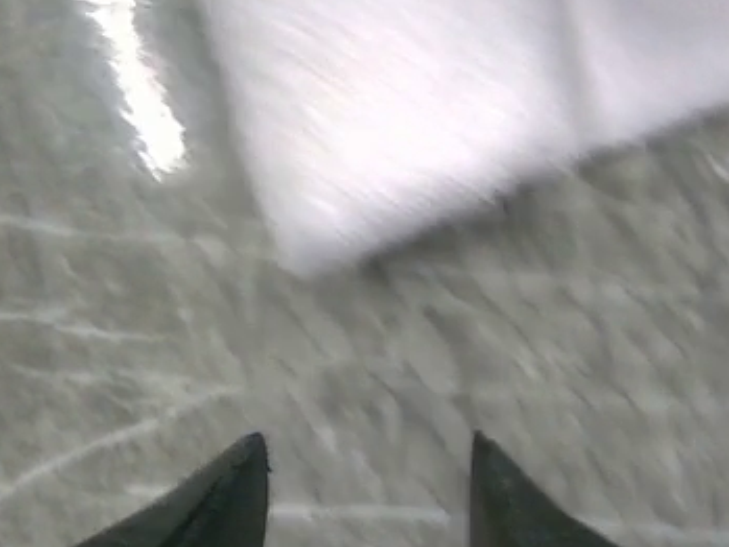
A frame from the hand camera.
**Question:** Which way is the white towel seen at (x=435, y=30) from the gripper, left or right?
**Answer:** right

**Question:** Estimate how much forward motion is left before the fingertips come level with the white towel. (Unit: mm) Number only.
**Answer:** 71

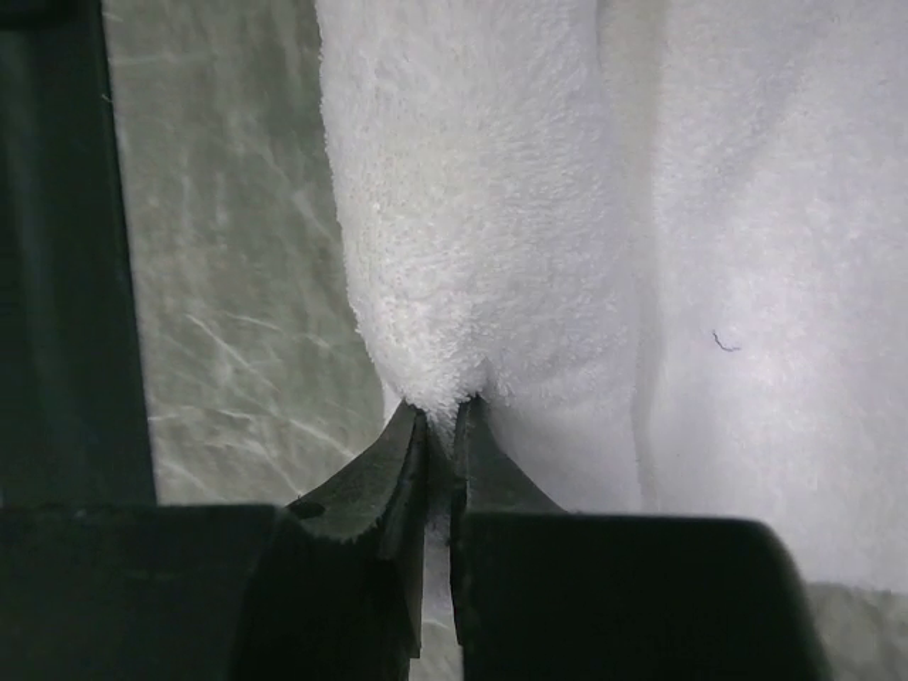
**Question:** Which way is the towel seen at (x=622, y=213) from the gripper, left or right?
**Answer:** right

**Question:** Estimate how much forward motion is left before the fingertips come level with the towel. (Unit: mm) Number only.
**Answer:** 37

